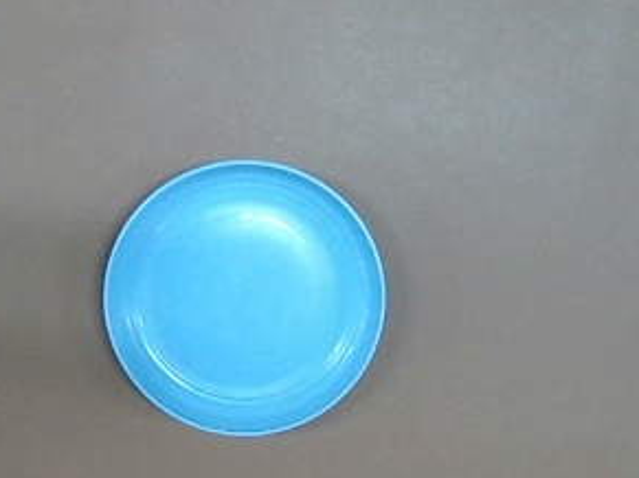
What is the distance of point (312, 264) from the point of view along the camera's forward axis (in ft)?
2.013

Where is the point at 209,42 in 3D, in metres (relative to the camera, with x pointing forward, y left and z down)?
(0.593, 0.077, -0.135)

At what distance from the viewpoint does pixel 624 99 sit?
0.621 m

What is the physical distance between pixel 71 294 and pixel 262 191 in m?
0.158

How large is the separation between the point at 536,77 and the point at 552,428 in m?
0.259

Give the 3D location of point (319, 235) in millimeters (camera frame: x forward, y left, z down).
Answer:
(611, 1, -2)

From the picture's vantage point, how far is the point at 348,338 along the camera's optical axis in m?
0.616

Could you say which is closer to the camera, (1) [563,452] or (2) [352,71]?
(2) [352,71]

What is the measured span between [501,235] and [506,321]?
6.4 cm

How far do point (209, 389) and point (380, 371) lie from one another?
12.7cm

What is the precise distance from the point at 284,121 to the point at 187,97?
2.74 inches

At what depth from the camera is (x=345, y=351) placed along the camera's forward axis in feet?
2.016

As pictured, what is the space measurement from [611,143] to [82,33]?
0.380m

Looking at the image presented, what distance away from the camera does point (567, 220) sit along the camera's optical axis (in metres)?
0.628

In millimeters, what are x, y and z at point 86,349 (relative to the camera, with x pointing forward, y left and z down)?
(611, 171, 82)

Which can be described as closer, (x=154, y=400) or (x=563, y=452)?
(x=154, y=400)

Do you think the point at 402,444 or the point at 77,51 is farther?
the point at 402,444

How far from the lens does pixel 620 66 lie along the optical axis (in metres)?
0.618

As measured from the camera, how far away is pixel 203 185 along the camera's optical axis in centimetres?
59.3

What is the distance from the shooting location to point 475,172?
619mm

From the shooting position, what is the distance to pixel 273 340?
616 millimetres
